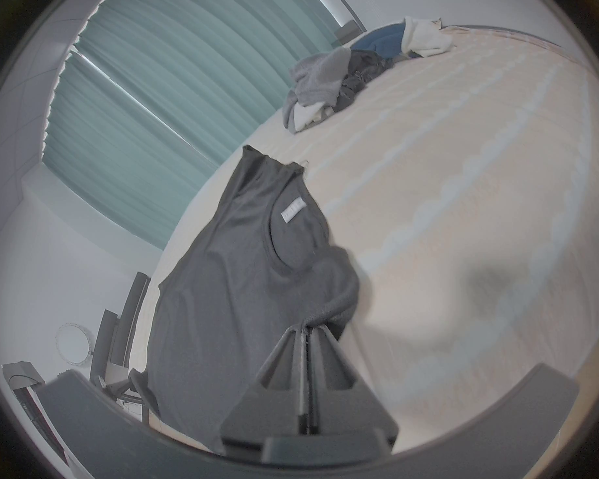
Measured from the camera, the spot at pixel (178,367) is 19 cm away.
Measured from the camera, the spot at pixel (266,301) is 15 cm away.
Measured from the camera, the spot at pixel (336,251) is 13 cm away.
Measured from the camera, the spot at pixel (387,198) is 13 cm away.
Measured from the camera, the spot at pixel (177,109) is 102 cm away.
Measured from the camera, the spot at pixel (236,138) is 133 cm away.
